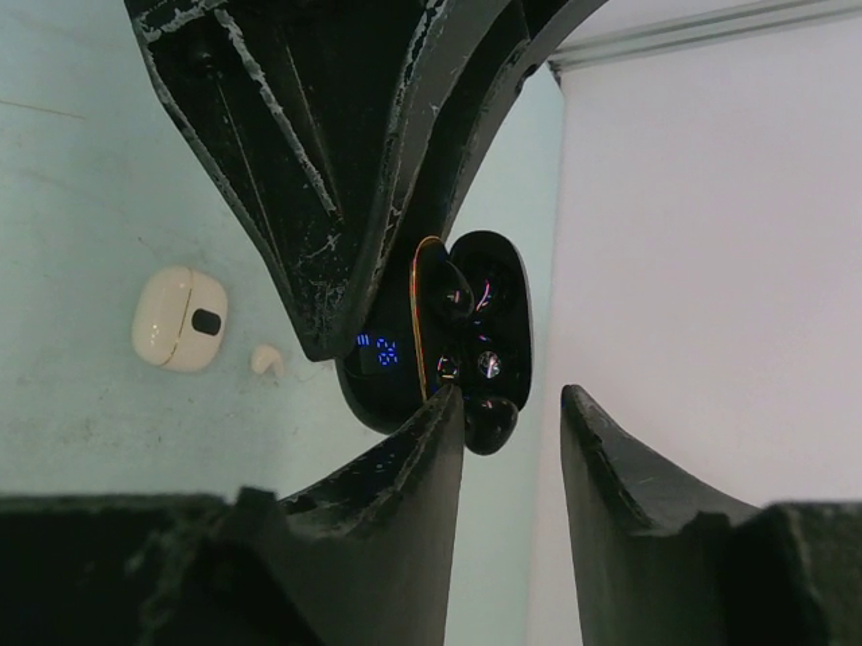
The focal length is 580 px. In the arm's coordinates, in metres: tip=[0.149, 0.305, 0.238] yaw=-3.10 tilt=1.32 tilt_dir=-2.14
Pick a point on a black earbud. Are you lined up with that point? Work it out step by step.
Black earbud: pixel (490, 411)
Spot straight below the gripper: (478, 392)
Gap right in the picture: about 0.003 m
Gap up in the picture: about -0.005 m
Picture right, in the arm's axes = (cos(yaw), sin(yaw)) = (cos(-3.10), sin(-3.10)) = (-0.999, -0.042)
Picture up, in the arm's axes = (-sin(yaw), cos(yaw)) = (0.042, -0.999)
Move = gap right * picture right + gap up * picture up = 0.003 * (-0.999, -0.042) + (-0.005) * (0.042, -0.999) = (-0.003, 0.005) m
Target = tip + move = (0.149, 0.305) + (-0.003, 0.005) = (0.146, 0.310) m
Length of the move = sqrt((-0.003)^2 + 0.005^2) = 0.006 m
Lined up (within 0.02 m)? 0.006 < 0.02, so yes
